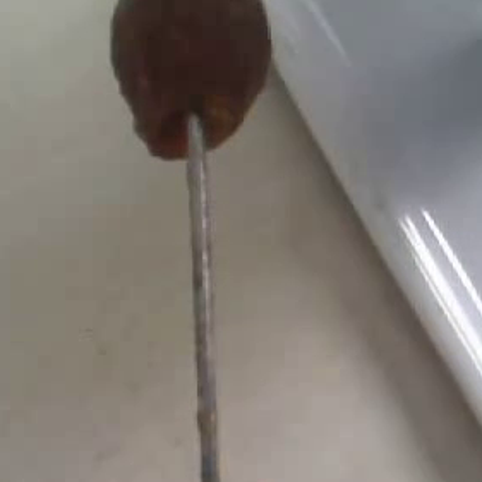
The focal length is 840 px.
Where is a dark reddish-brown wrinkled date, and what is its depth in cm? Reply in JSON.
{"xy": [189, 43], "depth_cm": 10.5}
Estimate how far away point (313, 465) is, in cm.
20.8
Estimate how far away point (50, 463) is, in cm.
20.4
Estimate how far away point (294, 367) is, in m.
0.210
